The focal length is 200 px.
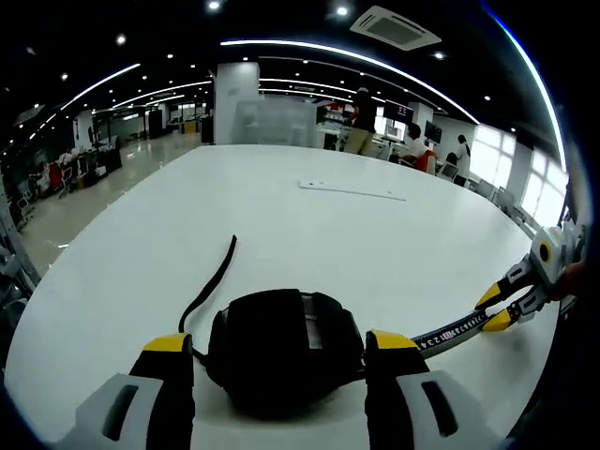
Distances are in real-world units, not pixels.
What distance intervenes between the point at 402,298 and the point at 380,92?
6819mm

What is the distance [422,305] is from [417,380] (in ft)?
0.579

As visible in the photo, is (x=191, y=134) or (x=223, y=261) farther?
(x=191, y=134)

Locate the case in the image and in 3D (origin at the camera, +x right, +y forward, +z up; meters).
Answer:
[286,352], at (-0.001, 0.062, -0.040)

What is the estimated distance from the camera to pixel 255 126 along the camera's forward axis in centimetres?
98.3

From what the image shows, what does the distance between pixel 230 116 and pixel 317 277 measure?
5.723 meters

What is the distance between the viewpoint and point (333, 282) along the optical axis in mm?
212

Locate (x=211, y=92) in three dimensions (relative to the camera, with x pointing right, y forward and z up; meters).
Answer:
(-2.323, 4.389, 4.273)

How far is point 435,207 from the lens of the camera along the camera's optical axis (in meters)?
0.466

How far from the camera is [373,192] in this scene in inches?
18.38

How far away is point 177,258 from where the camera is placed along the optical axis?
0.216m

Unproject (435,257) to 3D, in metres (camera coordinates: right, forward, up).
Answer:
(0.242, 0.266, -0.034)

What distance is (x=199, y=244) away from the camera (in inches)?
9.58

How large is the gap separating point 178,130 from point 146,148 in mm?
1276

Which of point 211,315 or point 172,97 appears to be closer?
point 211,315

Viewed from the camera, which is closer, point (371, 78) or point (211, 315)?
point (211, 315)

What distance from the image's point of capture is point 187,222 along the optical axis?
281mm

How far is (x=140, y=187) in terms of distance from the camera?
0.395m
